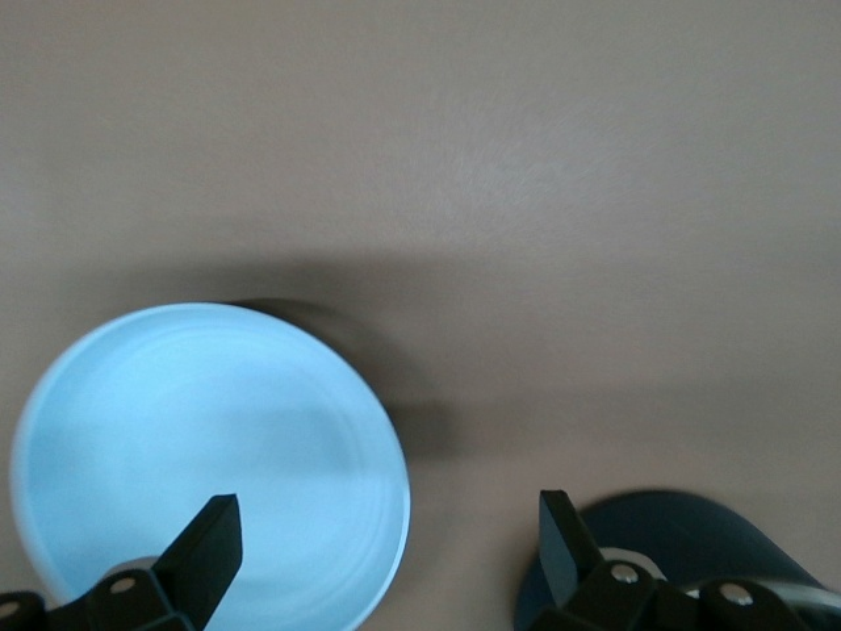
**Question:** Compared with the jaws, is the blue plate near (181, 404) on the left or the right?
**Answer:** left

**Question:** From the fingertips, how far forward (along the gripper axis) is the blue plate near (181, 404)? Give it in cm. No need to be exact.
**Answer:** 10

